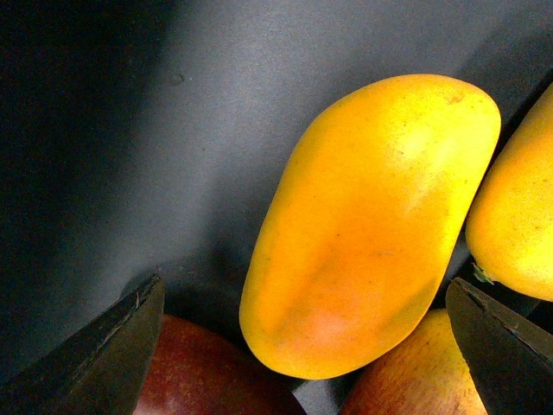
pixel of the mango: column 371, row 225
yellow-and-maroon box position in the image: not in view
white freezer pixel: no white freezer in view
